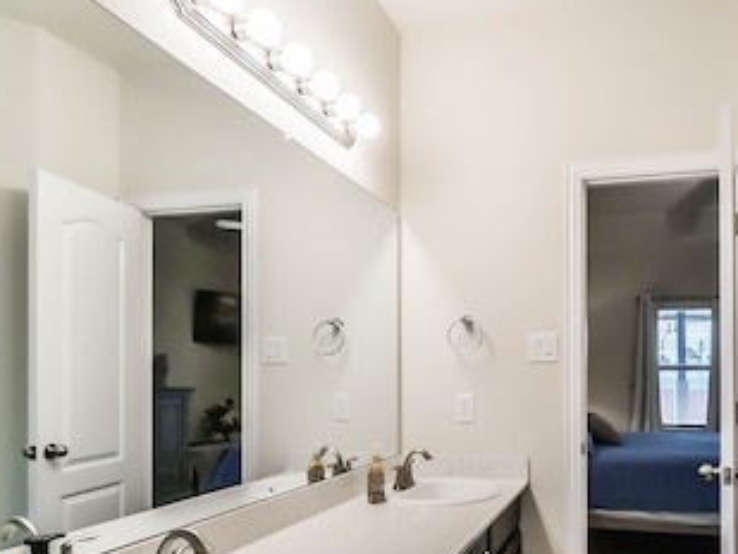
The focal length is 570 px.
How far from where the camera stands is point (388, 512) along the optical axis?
6.08ft

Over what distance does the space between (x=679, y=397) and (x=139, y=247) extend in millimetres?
5095

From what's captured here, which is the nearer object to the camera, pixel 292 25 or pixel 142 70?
pixel 142 70

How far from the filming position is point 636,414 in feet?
16.3

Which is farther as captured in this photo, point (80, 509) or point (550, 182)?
point (550, 182)

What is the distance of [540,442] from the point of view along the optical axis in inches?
86.8

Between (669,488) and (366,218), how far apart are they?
2402mm

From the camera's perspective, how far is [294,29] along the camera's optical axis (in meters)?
2.04

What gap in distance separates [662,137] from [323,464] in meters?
1.81

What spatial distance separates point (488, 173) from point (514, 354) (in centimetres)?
79

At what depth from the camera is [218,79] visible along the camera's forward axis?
5.58 ft

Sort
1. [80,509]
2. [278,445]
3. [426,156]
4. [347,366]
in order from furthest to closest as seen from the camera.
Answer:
1. [426,156]
2. [347,366]
3. [278,445]
4. [80,509]

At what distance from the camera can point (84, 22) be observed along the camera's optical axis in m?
1.36

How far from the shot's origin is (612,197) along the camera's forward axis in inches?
176

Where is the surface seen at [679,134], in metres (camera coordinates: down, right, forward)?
(-0.56, 1.24, 2.17)

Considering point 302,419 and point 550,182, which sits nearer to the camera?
point 302,419

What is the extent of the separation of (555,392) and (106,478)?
1581 millimetres

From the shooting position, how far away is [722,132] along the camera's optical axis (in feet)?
5.13

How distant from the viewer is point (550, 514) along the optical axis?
2131 millimetres

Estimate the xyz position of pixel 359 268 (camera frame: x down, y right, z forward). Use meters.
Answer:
(-0.01, -0.01, 2.33)

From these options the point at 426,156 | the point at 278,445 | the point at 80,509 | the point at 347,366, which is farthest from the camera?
the point at 426,156

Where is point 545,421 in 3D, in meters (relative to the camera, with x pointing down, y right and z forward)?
(0.60, 0.73, 2.21)

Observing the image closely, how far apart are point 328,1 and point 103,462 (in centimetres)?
166
